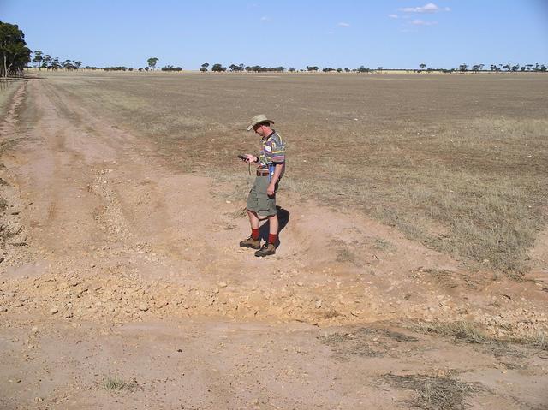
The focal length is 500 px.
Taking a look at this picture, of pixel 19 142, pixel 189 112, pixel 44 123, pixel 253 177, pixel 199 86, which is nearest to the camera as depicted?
pixel 253 177

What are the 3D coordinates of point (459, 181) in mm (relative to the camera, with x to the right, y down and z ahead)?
(3584, -464, 9656)

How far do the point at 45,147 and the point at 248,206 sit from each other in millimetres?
9225

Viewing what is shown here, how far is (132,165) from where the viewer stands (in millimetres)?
11523

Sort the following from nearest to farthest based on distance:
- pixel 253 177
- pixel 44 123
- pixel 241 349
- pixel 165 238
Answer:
pixel 241 349 → pixel 165 238 → pixel 253 177 → pixel 44 123

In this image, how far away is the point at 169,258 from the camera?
6.35 m

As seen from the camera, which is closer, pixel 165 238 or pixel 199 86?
pixel 165 238

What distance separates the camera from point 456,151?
13.3 m

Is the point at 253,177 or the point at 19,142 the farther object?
the point at 19,142

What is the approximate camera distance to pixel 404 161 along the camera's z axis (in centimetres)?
1196

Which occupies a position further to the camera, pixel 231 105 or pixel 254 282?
pixel 231 105

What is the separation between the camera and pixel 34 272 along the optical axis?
19.1 feet

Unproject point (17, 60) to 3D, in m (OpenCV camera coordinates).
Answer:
(-40.34, -22.76, 78.56)

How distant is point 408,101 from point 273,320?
31586mm

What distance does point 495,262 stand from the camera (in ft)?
19.2

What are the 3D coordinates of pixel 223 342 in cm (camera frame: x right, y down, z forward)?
(-45, 121, 439)

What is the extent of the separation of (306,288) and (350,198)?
300 cm

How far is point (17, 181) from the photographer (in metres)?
9.97

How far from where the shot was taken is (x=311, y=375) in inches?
150

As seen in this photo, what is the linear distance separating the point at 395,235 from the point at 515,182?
4.13m

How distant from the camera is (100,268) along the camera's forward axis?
5.96 m

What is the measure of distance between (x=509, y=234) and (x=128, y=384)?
5.11 m

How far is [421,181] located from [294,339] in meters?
6.05
